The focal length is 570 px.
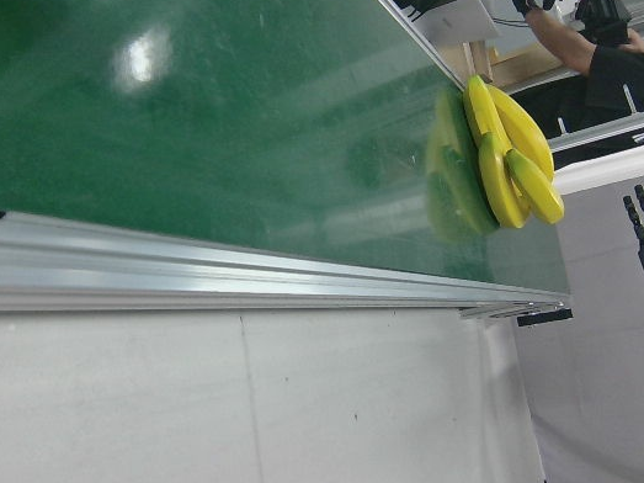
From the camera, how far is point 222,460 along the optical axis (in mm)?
498

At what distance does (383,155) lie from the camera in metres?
0.445

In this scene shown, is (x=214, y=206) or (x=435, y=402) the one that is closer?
(x=214, y=206)

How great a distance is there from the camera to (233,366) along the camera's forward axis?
540 mm

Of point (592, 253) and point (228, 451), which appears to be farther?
point (592, 253)

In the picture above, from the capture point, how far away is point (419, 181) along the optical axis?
51.2 cm

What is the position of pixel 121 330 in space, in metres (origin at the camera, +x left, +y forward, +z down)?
(0.154, 0.434, 0.069)

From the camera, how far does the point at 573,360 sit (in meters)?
1.550

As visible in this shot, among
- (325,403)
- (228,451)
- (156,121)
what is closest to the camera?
(156,121)

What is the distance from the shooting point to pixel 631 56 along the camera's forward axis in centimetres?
161.3

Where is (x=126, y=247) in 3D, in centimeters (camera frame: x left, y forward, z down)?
(6.8, 19.6, 0.2)

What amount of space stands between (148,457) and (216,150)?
283 millimetres

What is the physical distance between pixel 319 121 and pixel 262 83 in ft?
0.201

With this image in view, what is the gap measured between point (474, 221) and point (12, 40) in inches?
22.29

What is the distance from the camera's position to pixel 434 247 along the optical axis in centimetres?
50.5

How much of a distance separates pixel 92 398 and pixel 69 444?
3.4 cm

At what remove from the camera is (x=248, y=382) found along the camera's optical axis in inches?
21.78

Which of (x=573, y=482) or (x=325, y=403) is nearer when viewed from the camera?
(x=325, y=403)

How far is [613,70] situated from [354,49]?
145.3 cm

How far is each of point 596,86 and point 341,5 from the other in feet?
4.709

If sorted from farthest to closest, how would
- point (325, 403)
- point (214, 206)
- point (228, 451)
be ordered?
1. point (325, 403)
2. point (228, 451)
3. point (214, 206)

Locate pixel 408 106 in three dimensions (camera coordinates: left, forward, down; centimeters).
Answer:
(-8.1, 53.2, -12.6)

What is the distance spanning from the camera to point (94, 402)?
39.9 cm
